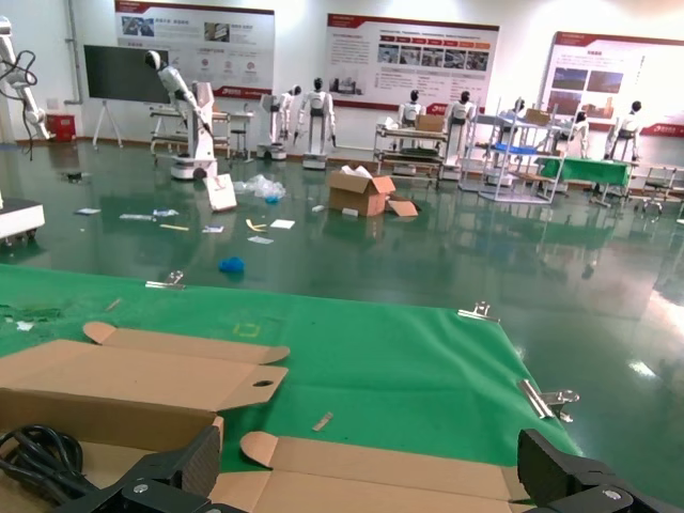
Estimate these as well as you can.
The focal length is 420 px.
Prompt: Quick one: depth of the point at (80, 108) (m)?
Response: 6.58 meters.

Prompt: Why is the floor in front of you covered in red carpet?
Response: It isn't red carpet; the floor is smooth, shiny and green.

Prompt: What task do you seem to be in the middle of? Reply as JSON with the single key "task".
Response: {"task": "packing or unpacking a black cable in a cardboard box"}

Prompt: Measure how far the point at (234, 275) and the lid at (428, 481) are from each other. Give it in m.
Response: 2.46 meters.

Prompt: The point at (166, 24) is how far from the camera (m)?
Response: 6.14 meters.

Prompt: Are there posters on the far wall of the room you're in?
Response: Yes, several posters hang on the far wall.

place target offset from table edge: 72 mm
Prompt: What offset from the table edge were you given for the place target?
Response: The place target's offset from the table edge was given as 72 mm.

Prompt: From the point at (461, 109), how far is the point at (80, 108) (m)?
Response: 5.89 meters.

